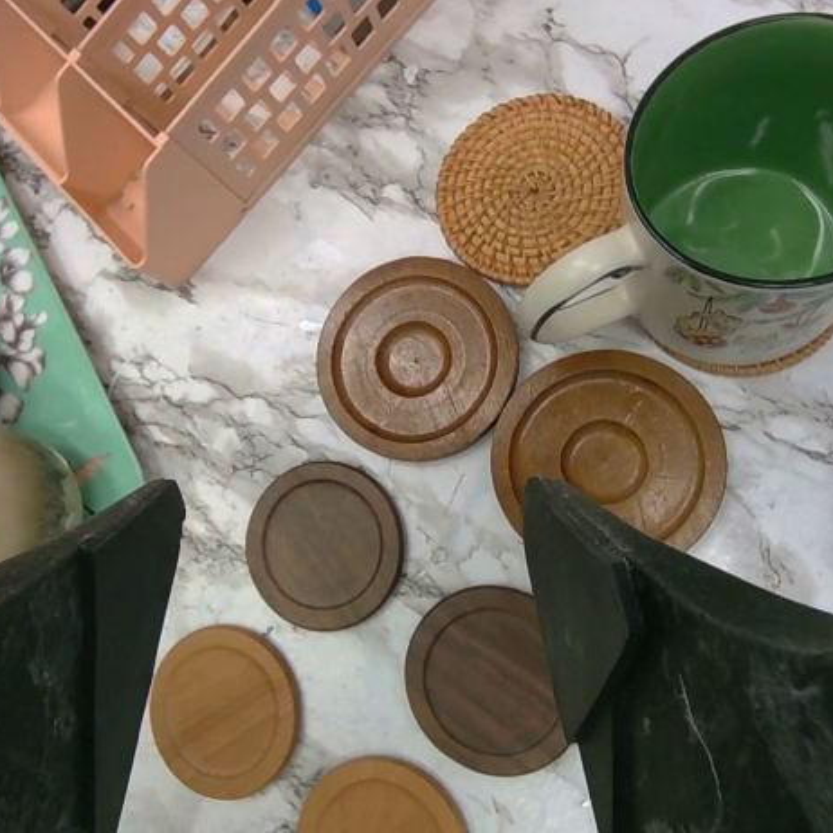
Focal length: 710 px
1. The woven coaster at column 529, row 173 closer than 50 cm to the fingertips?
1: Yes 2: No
1
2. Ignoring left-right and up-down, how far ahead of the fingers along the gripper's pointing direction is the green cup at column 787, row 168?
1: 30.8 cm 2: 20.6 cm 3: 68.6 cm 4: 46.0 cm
2
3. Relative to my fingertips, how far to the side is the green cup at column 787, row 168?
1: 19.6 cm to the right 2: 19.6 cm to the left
1
